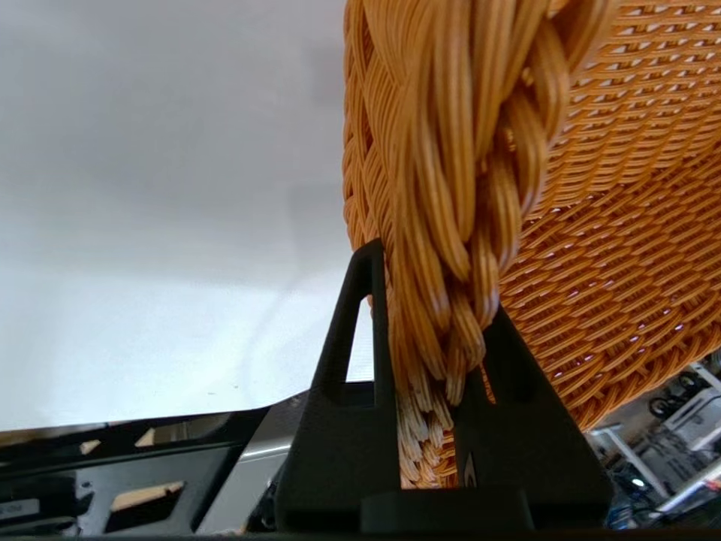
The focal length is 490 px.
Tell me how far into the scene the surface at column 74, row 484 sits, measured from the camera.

337 millimeters.

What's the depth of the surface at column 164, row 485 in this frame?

387 millimeters.

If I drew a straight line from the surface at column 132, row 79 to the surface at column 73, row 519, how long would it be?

327 millimeters.

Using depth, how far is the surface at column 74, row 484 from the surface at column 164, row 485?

68 millimeters.

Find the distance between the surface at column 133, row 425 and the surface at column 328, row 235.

196 millimeters.

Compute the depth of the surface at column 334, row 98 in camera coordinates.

227 millimeters.

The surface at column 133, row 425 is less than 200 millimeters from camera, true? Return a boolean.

False

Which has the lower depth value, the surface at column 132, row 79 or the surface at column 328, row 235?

The surface at column 132, row 79.

